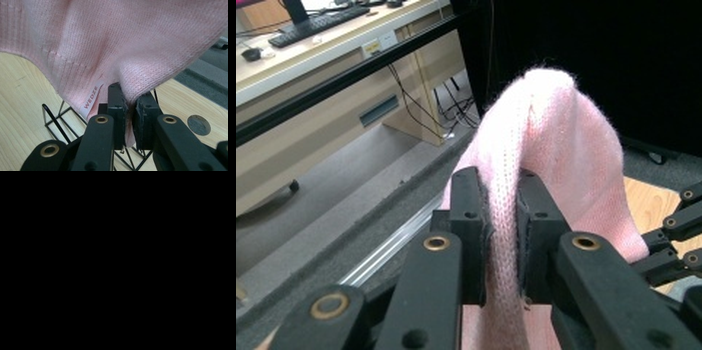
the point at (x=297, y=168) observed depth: 4 feet
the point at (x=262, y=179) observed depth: 4 feet
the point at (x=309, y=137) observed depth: 4 feet
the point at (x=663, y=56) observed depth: 4 feet
